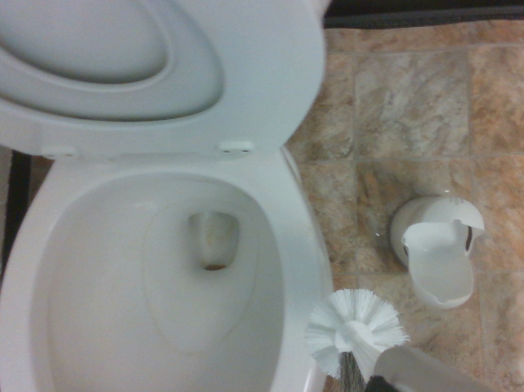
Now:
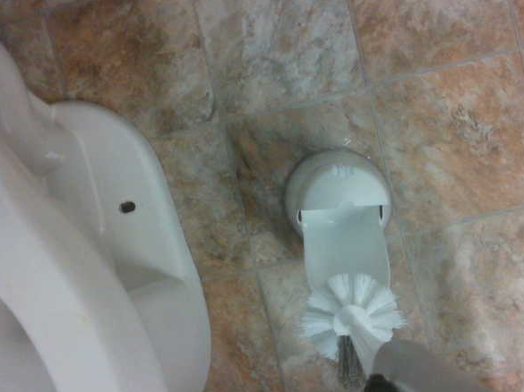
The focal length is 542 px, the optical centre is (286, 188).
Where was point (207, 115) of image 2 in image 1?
[344, 153]
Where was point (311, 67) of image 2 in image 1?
[430, 134]
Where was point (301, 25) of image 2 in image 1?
[429, 104]
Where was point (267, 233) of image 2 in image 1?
[371, 248]
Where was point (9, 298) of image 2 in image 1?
[265, 209]
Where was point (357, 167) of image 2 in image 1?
[463, 202]
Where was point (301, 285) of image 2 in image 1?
[391, 293]
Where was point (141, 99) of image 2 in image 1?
[301, 132]
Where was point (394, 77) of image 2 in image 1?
[492, 153]
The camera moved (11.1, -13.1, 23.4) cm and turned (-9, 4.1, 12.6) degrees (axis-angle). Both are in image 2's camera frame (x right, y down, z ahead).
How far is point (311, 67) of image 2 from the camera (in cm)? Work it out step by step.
In image 1: (430, 134)
Lens distortion: small
Corrected for the turn = (430, 134) rotated by (9, -4.1, -12.6) degrees = (369, 21)
Disparity in x = 369 - 311 = 58 px
Pixels from centre = 369 - 286 = 83 px
Depth = (focal length * move right - pixels from centre * move ahead) / disparity = (542 * 11.1 - 83 * 23.4) / 58 = (6016.2 - 1942.2) / 58 = 4074 / 58 = 70.2 cm
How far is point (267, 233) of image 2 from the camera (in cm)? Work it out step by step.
In image 1: (371, 248)
Lens distortion: small
Corrected for the turn = (371, 248) rotated by (9, -4.1, -12.6) degrees = (333, 148)
Disparity in y = 148 - 233 = -85 px
Pixels from centre = 148 - 188 = -40 px
Depth = (focal length * move down - pixels from centre * move ahead) / disparity = (542 * (-13.1) - (-40) * 23.4) / (-85) = (-7100.2 - (-936)) / (-85) = -6164.2 / (-85) = 72.5 cm
